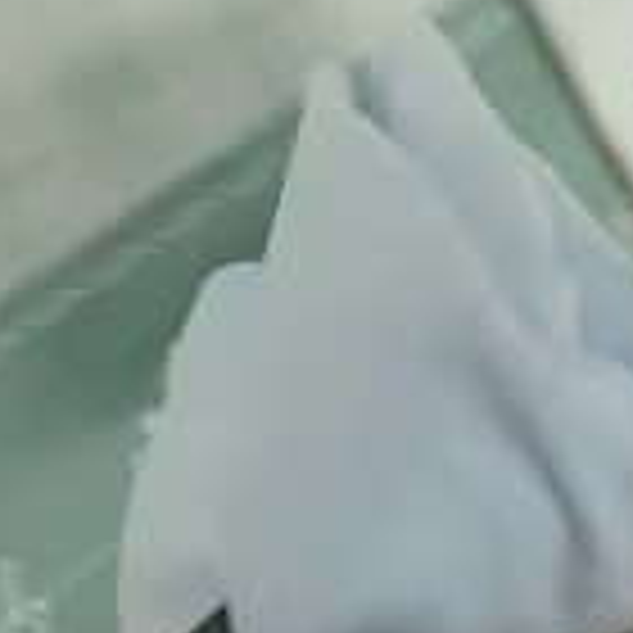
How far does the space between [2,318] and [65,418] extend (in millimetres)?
60

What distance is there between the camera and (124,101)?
0.511 meters

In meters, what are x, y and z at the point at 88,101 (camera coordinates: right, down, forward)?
(-0.112, -0.104, 0.514)

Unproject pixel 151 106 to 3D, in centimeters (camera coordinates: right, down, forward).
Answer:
(-8.0, -10.1, 50.8)

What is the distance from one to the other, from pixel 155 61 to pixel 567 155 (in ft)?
0.653

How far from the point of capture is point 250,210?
495 mm

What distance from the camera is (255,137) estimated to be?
1.637 feet

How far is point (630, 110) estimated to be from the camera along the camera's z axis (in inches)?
18.75

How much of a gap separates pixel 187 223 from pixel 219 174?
0.028 m

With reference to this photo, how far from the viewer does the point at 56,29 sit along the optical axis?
0.521 m

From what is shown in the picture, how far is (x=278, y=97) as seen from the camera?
0.499 m

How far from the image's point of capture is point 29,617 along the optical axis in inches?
18.86

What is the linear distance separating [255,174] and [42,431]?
160 mm

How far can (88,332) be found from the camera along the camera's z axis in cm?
49.7

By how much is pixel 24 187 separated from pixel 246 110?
0.380 ft

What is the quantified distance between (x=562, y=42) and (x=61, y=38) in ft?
0.782

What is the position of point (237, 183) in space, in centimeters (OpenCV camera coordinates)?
(-3.8, -6.3, 49.8)

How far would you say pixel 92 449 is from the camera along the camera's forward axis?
0.488m
